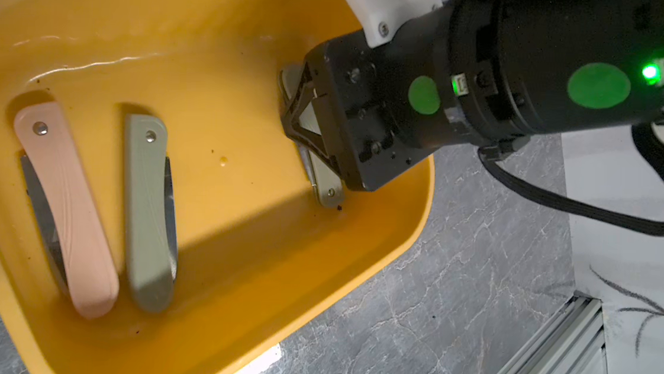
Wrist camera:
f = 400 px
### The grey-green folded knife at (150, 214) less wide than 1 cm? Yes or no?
no

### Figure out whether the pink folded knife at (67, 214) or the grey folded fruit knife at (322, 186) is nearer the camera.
the pink folded knife

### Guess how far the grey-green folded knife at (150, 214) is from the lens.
21.3 cm

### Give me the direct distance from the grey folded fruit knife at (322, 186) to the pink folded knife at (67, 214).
16.4 cm

